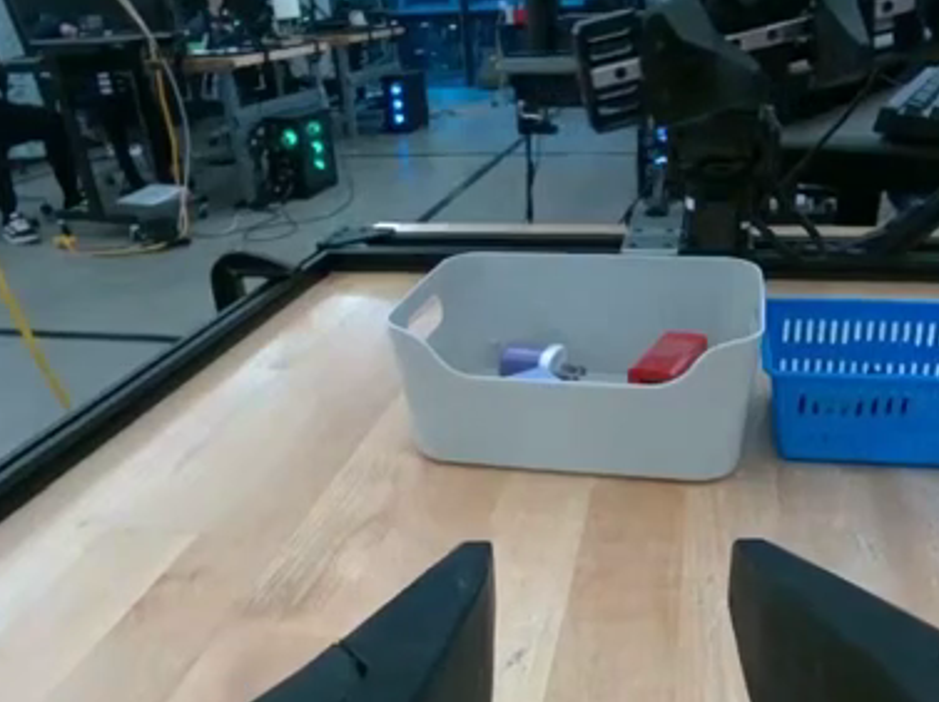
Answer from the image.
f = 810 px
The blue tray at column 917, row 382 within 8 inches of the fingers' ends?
No

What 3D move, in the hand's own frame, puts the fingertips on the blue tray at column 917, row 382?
6.8 inches to the right, then 2.2 inches down, then 10.7 inches forward

